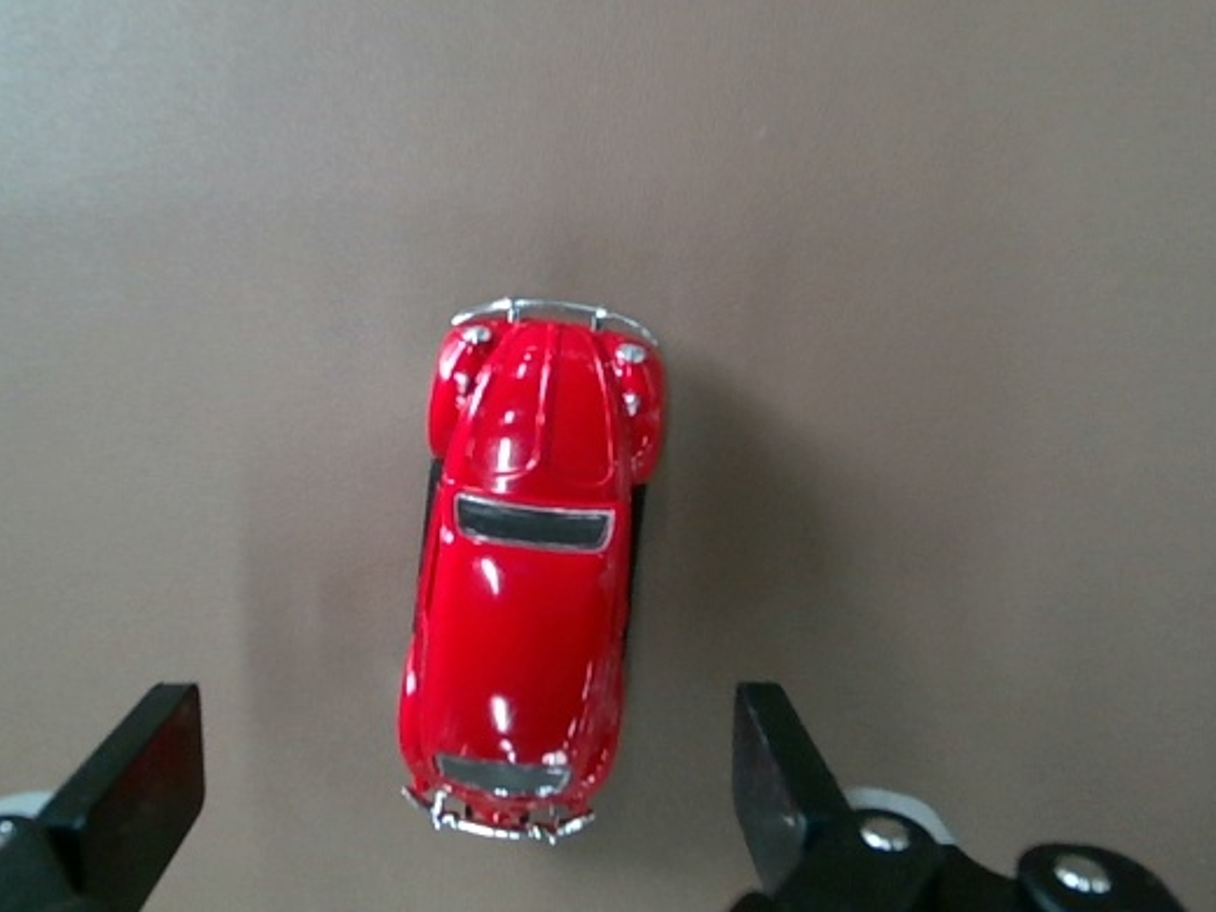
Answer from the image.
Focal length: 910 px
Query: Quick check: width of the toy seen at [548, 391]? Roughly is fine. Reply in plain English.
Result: Best guess: 36 millimetres.
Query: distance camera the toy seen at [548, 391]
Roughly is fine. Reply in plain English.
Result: 151 millimetres from the camera.
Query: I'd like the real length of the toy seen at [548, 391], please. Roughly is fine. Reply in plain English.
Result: It's 104 millimetres long.
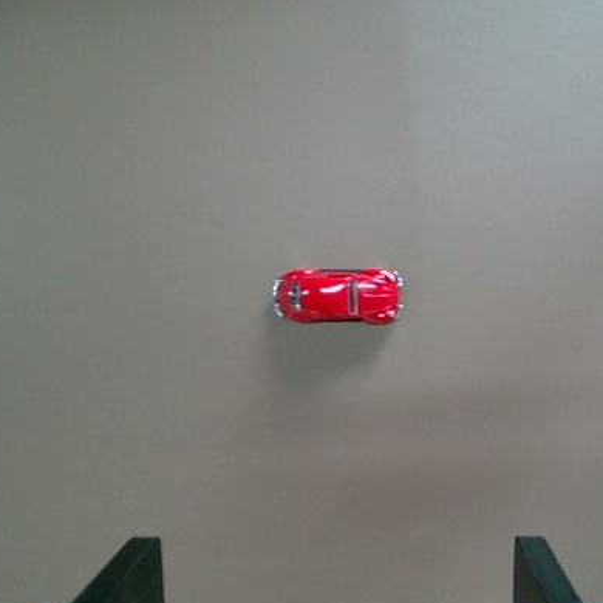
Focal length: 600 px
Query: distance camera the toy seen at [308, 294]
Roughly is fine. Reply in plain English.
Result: 502 millimetres from the camera.
